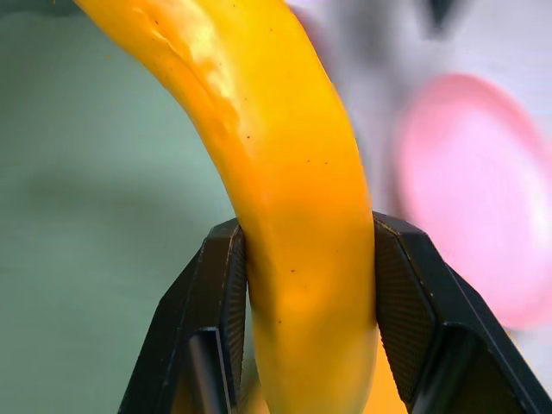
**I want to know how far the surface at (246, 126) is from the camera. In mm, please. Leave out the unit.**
72

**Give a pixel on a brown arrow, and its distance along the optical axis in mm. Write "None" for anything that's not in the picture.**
None

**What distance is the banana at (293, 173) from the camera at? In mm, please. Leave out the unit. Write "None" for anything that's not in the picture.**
75

